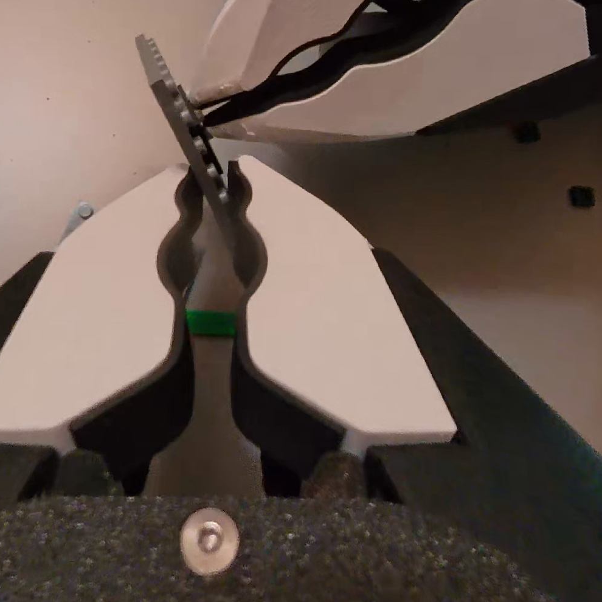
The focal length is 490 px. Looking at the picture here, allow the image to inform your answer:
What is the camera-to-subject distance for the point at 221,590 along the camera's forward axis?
0.051 meters

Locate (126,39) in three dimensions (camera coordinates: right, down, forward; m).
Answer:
(-0.072, -0.109, 0.176)

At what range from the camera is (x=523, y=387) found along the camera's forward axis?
8.0cm

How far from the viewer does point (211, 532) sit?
5.6 cm

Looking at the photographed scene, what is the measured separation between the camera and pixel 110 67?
173 millimetres

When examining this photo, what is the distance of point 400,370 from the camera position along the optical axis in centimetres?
7.9

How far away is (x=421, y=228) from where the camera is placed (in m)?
0.204

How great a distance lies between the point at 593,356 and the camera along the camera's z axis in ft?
0.712

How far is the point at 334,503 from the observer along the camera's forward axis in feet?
0.194

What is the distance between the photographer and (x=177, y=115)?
100mm

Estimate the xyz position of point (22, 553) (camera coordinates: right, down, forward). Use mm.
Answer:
(-28, 24, 50)

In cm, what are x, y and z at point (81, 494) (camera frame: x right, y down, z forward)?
(-2.6, 2.1, 5.8)
